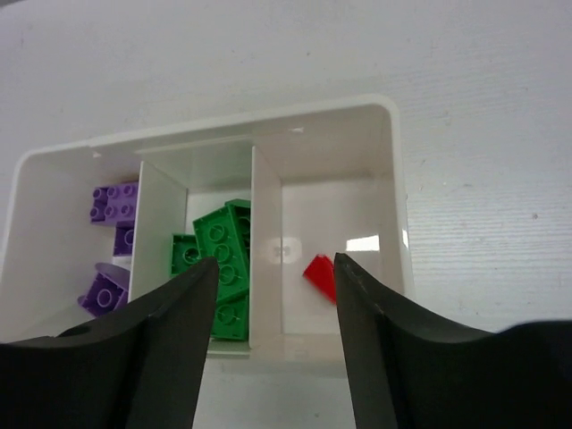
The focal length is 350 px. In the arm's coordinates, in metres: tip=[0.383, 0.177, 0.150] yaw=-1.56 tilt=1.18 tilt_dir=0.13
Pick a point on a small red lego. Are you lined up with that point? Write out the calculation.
Small red lego: pixel (319, 272)
Where the gripper would land if lowered vertically: (325, 287)
Error right in the picture ≈ -0.004 m
Error up in the picture ≈ 0.011 m
Picture right, in the arm's axes = (cos(yaw), sin(yaw)) = (cos(-1.56), sin(-1.56)) = (0.011, -1.000)
Picture up, in the arm's axes = (-sin(yaw), cos(yaw)) = (1.000, 0.011)
Move = error right × picture right + error up × picture up = -0.004 × (0.011, -1.000) + 0.011 × (1.000, 0.011) = (0.011, 0.004) m
Goal = tip + move = (0.383, 0.177) + (0.011, 0.004) = (0.394, 0.181) m
Length of the move = √(0.011² + 0.004²) = 0.012 m
Lined up (within 0.02 m)? 0.012 < 0.02, so yes
